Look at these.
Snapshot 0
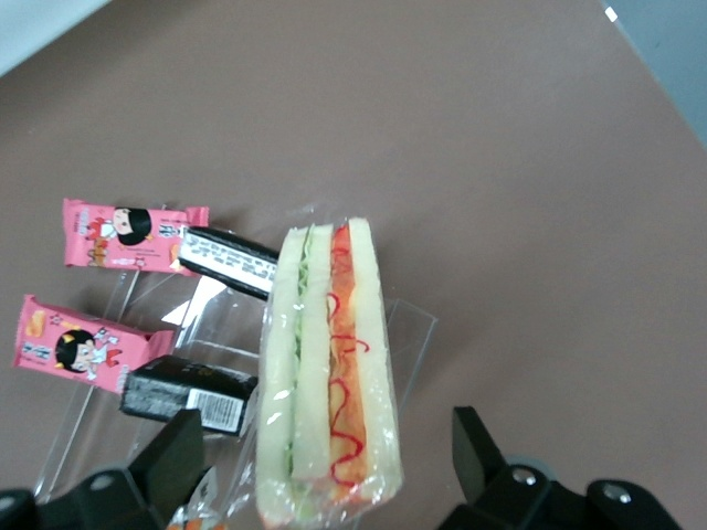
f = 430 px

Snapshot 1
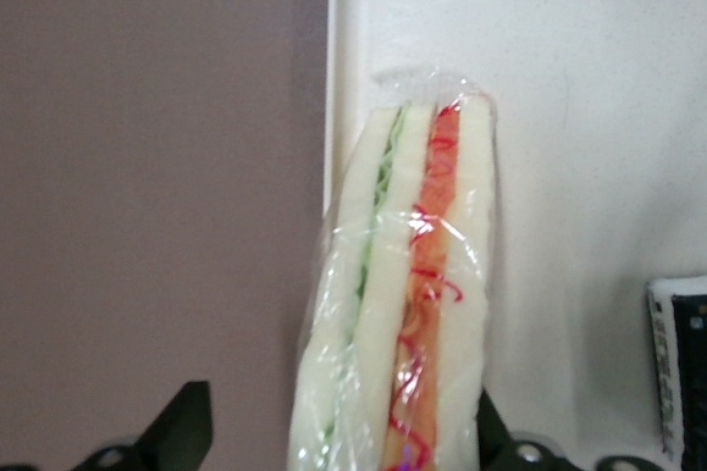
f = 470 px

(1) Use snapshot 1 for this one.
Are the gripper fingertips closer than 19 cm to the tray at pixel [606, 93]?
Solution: Yes
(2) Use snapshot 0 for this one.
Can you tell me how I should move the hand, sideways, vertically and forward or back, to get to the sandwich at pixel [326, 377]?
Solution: Your fingertips get to the sandwich at pixel [326, 377] if you move the hand 0.3 cm to the left, 0.6 cm up and 1.7 cm forward.
